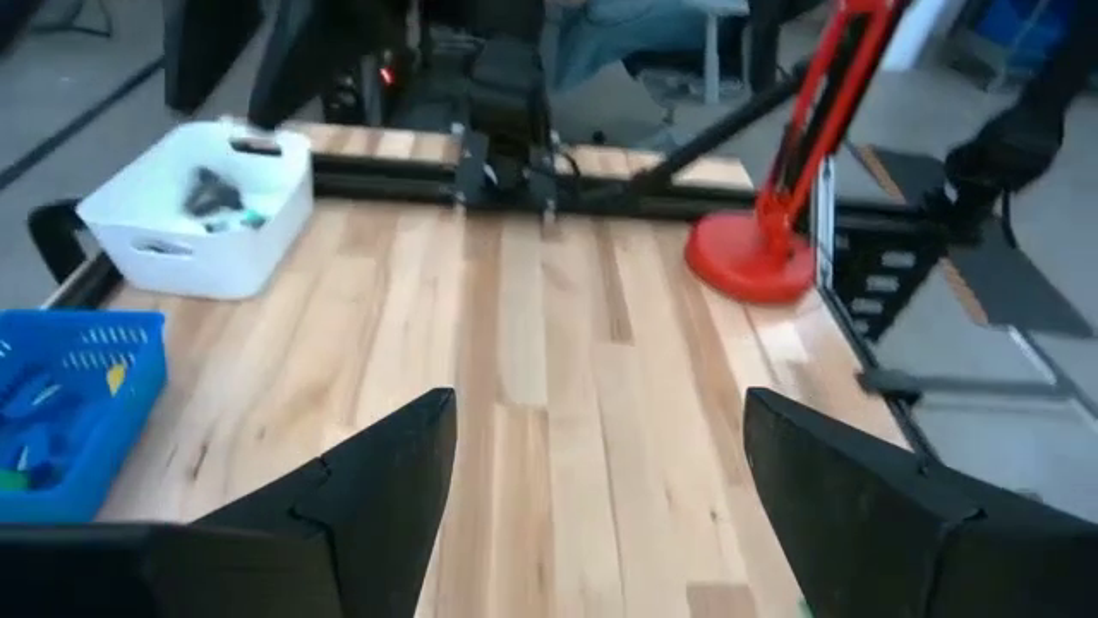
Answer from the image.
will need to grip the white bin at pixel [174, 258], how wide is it 22.3 cm
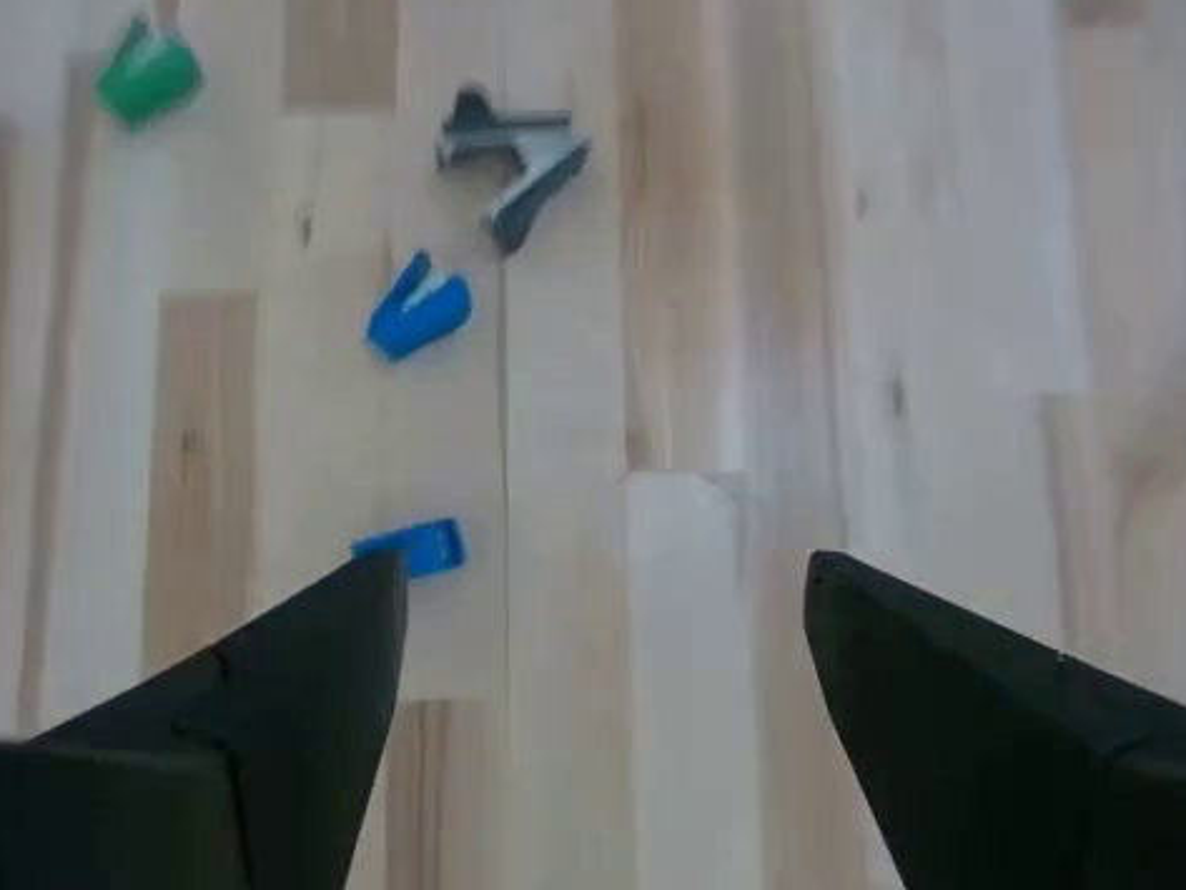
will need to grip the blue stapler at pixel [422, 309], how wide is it 2.6 cm
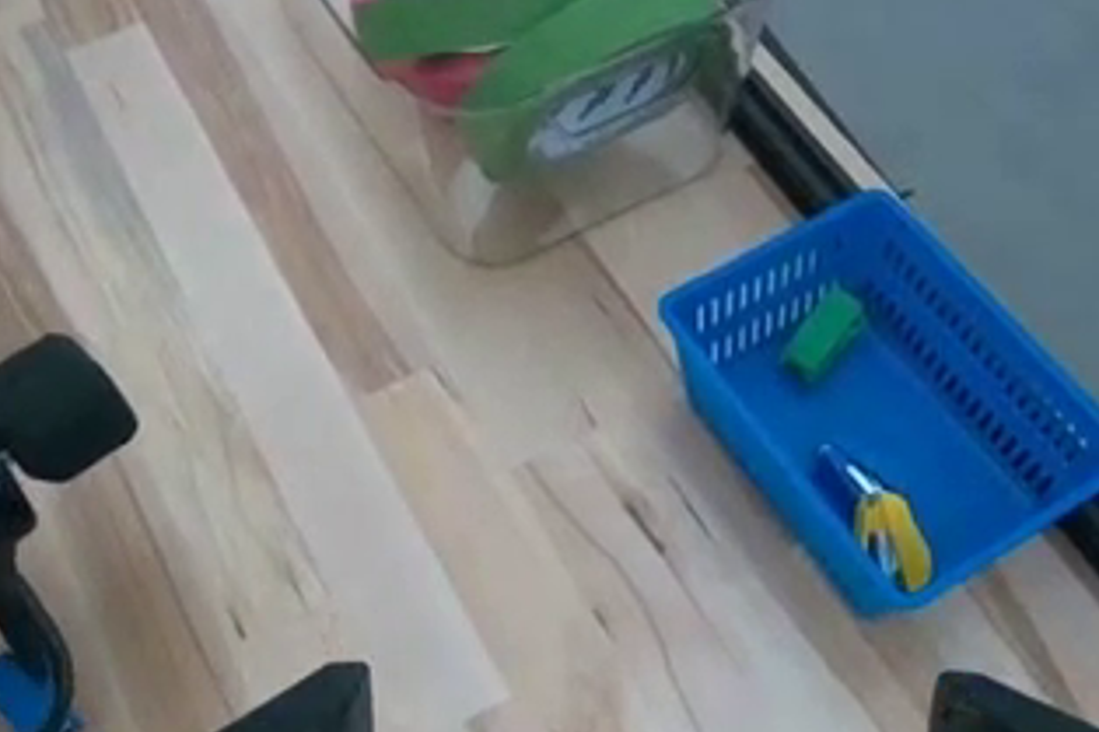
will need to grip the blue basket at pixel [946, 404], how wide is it 15.5 cm
